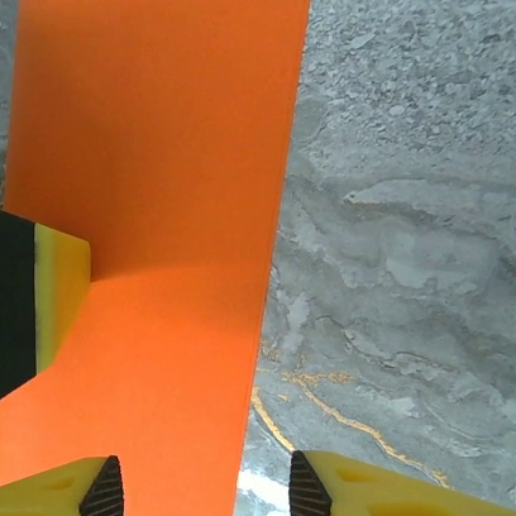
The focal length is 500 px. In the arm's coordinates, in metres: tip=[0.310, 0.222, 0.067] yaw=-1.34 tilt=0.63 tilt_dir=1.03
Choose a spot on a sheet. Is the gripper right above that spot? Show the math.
Sheet: pixel (162, 176)
Spot straight below the gripper: (292, 410)
Error right in the image: about -0.038 m
Error up in the image: about 0.071 m
Image right, in the arm's axes = (cos(yaw), sin(yaw)) = (cos(-1.34), sin(-1.34)) = (0.229, -0.973)
Image up, in the arm's axes = (-sin(yaw), cos(yaw)) = (0.973, 0.229)
Move = error right * image right + error up * image up = -0.038 * (0.229, -0.973) + 0.071 * (0.973, 0.229) = (0.060, 0.053) m
Goal = tip + move = (0.310, 0.222) + (0.060, 0.053) = (0.370, 0.275) m
Length of the move = sqrt(0.060^2 + 0.053^2) = 0.080 m
Lined up (within 0.02 m)? 0.080 >= 0.02, so no
